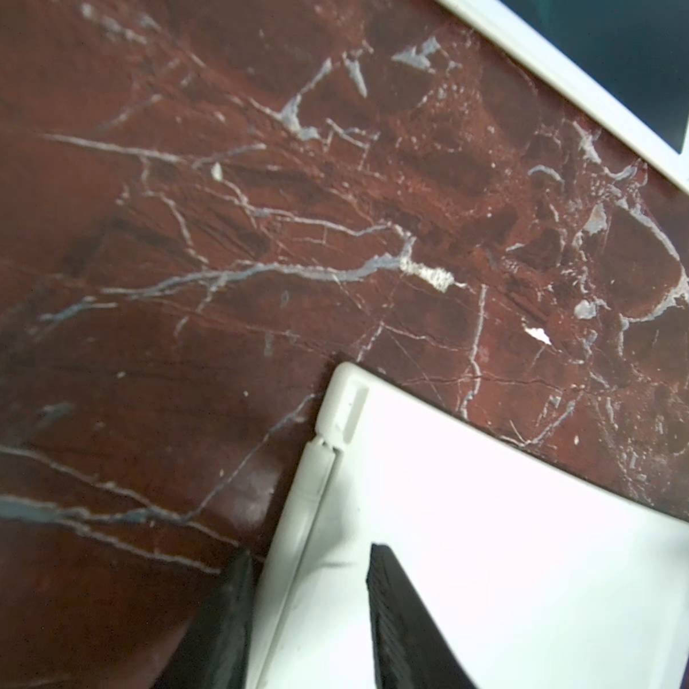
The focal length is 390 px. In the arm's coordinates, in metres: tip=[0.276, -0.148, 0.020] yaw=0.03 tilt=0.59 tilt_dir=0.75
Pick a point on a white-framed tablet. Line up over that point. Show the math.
White-framed tablet: at (634, 58)
Spot straight below the gripper: (299, 547)
Gap right in the picture ≈ 0.131 m
Gap up in the picture ≈ 0.142 m
Picture right, in the arm's axes = (cos(yaw), sin(yaw)) = (cos(0.03), sin(0.03)) = (1.000, 0.030)
Picture up, in the arm's axes = (-sin(yaw), cos(yaw)) = (-0.030, 1.000)
Move = gap right × picture right + gap up × picture up = 0.131 × (1.000, 0.030) + 0.142 × (-0.030, 1.000) = (0.127, 0.146) m
New position = tip + move = (0.276, -0.148) + (0.127, 0.146) = (0.403, -0.002) m
Length of the move = √(0.127² + 0.146²) = 0.194 m
Lined up already (within 0.02 m)? 0.194 ≥ 0.02, so no
